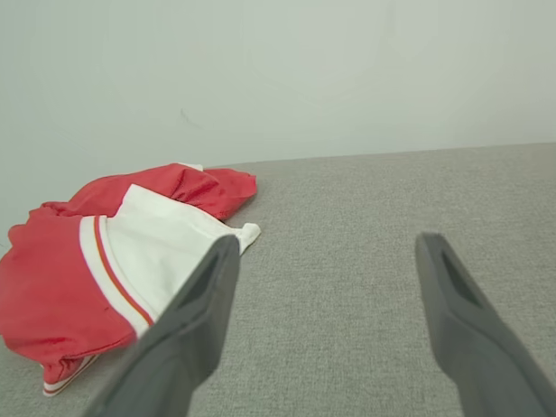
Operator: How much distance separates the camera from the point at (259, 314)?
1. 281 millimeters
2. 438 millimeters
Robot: 1
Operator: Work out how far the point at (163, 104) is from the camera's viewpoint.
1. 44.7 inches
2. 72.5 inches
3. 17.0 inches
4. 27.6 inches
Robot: 4
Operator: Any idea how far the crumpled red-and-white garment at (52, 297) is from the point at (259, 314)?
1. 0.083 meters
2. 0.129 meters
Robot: 2
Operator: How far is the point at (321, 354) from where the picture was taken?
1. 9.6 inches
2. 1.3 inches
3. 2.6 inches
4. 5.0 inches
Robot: 1
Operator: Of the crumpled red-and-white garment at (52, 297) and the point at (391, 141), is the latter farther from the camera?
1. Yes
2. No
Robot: 1
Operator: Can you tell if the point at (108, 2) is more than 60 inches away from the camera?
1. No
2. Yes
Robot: 1
